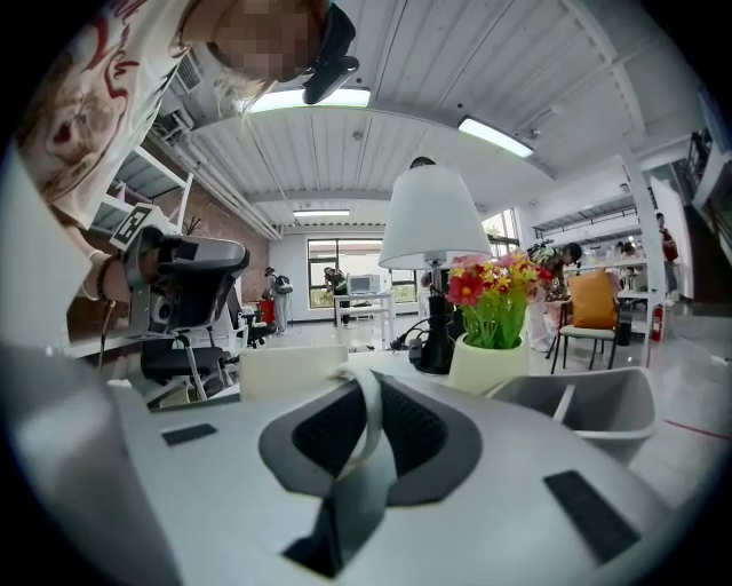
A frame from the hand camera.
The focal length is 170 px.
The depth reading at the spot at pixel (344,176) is 282 centimeters.
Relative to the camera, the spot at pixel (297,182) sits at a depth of 282 centimeters.
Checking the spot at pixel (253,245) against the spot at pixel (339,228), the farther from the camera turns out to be the spot at pixel (339,228).
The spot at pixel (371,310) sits 238 centimeters from the camera.
